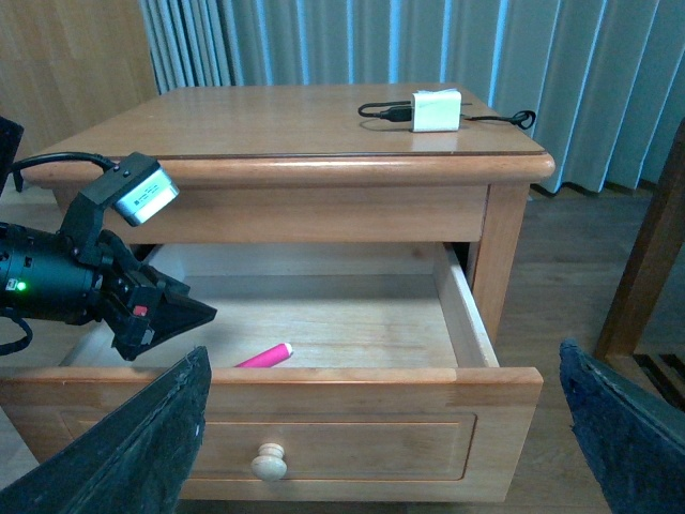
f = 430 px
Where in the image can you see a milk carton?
There isn't a milk carton in this view.
Between the surface at (549, 33) and the wooden leg near (648, 258), how far is it? (Unit: centimetres)
93.7 cm
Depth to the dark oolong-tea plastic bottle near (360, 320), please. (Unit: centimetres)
I can't spot any dark oolong-tea plastic bottle.
